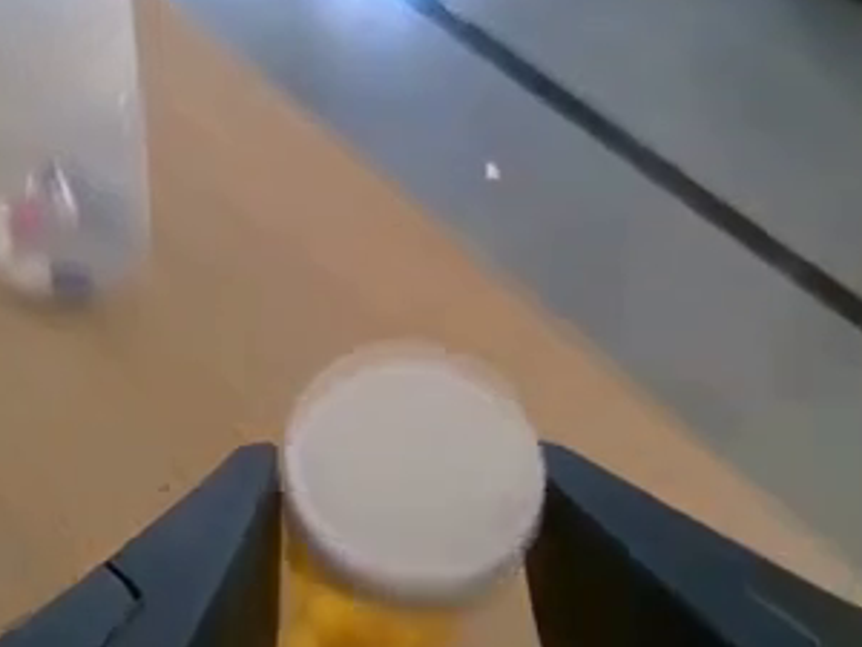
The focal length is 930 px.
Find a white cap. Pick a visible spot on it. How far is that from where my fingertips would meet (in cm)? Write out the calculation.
Where the fingertips would meet: pixel (416, 477), depth ≈ 10.9 cm
White cap: pixel (412, 458), depth ≈ 8.9 cm
Ahead = object depth - fingertip depth = 8.9 - 10.9 = -2.0 cm
Right of the fingertips ≈ -0.2 cm
Down from the fingertips ≈ -0.5 cm
Total distance = √(ahead² + right² + down²) = √((-2.0)² + (-0.2)² + (-0.5)²) = 2.1 cm
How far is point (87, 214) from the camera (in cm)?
16.5
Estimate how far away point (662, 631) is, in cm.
7.1
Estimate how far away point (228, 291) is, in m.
0.189
